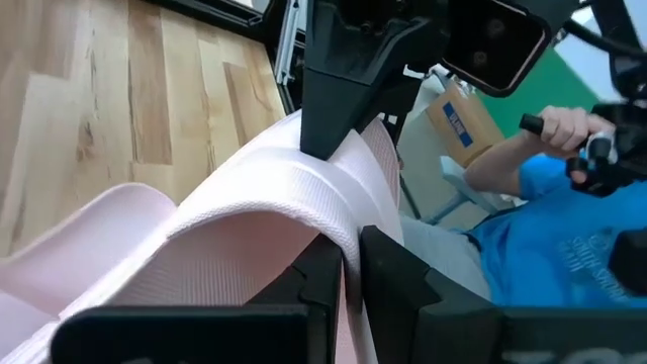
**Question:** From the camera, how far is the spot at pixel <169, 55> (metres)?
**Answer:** The camera is separated from the spot at pixel <169, 55> by 0.473 metres.

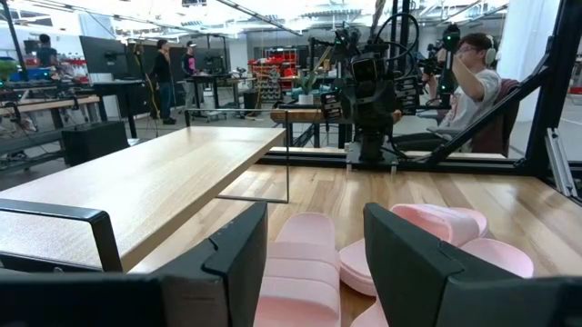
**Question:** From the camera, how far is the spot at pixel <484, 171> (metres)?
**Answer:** The camera is separated from the spot at pixel <484, 171> by 0.700 metres.

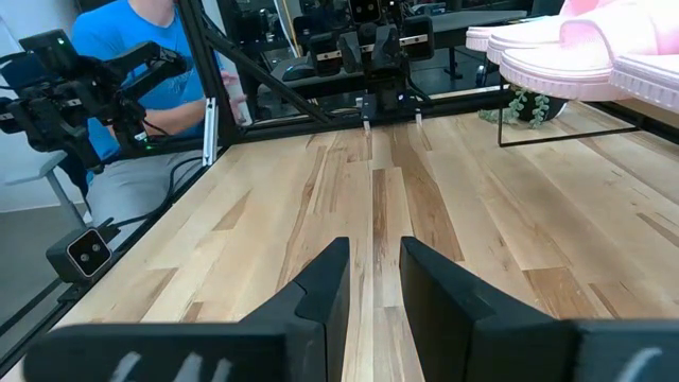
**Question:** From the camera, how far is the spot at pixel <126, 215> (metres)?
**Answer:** The camera is separated from the spot at pixel <126, 215> by 0.535 metres.

